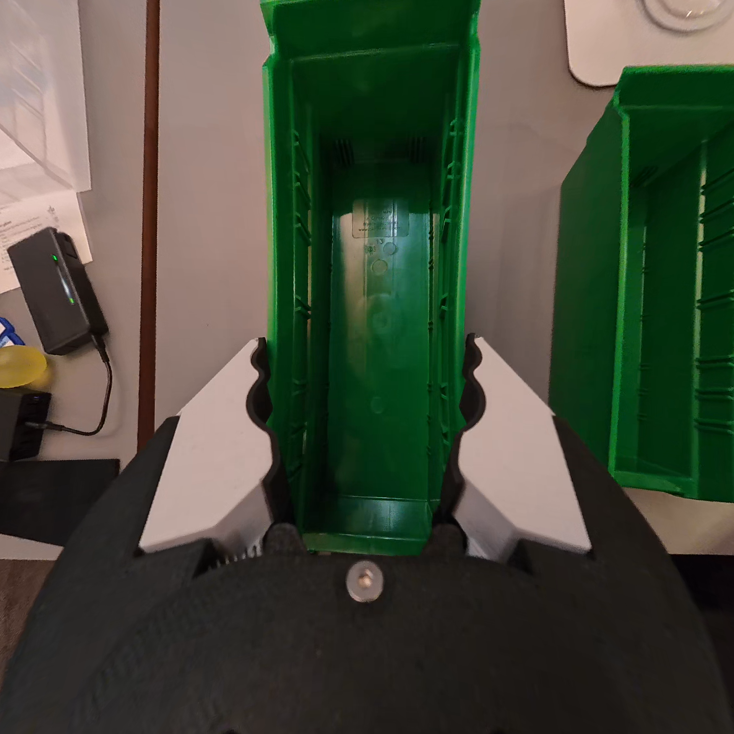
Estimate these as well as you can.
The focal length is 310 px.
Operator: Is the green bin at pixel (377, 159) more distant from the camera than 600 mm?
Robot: no
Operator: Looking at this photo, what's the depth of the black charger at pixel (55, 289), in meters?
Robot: 0.323 m
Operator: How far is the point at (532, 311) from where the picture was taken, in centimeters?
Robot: 30.4 cm
